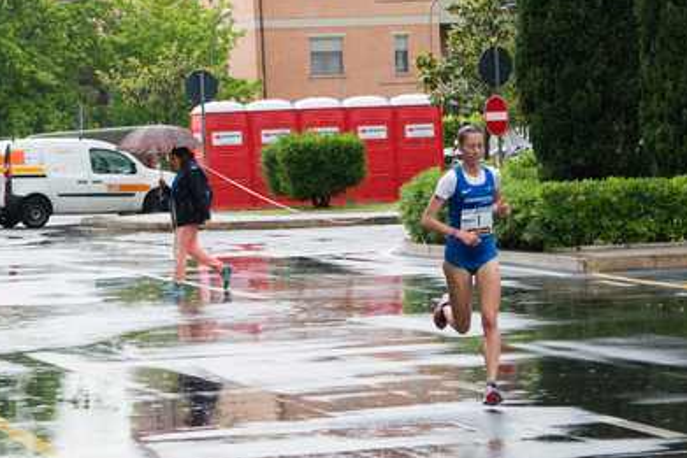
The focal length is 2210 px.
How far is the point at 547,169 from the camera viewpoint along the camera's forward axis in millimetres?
29295

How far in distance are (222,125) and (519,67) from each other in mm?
18814

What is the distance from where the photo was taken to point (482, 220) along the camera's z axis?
45.8 feet

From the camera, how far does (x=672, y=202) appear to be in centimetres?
2670

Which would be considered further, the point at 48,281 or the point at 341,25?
the point at 341,25

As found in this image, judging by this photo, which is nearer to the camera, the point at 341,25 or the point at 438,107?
the point at 438,107

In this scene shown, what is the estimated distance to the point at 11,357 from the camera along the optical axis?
668 inches

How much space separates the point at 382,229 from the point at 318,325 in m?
19.1

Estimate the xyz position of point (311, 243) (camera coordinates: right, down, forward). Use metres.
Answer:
(-0.49, 0.22, 34.03)

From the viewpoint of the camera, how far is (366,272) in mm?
26014

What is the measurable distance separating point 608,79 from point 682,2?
183 centimetres

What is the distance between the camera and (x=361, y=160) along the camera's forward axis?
4573 centimetres

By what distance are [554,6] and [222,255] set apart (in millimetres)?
6136

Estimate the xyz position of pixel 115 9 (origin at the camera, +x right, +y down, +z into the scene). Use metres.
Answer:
(-7.54, -7.25, 72.95)

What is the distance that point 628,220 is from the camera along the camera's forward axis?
2653 cm

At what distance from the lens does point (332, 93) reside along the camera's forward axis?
79500 mm

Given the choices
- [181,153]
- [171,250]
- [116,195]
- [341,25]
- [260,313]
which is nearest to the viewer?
[260,313]

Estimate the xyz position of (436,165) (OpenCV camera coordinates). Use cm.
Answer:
(202, -138, 4824)

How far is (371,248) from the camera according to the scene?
104 feet

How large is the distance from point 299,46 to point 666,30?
2063 inches

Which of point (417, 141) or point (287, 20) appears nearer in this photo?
point (417, 141)

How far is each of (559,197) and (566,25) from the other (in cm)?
313

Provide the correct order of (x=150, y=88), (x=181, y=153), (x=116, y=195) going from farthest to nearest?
(x=150, y=88) > (x=116, y=195) > (x=181, y=153)
